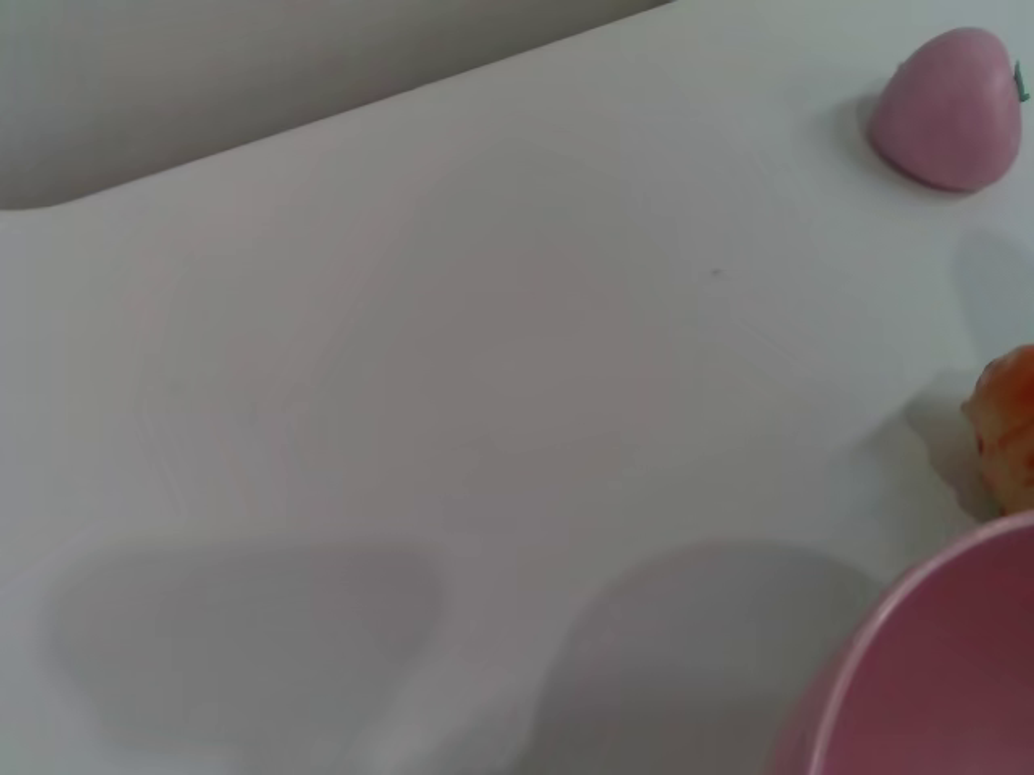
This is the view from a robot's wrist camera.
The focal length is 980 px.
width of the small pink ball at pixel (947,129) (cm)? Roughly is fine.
6 cm
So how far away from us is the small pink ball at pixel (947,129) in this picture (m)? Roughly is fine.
0.40 m
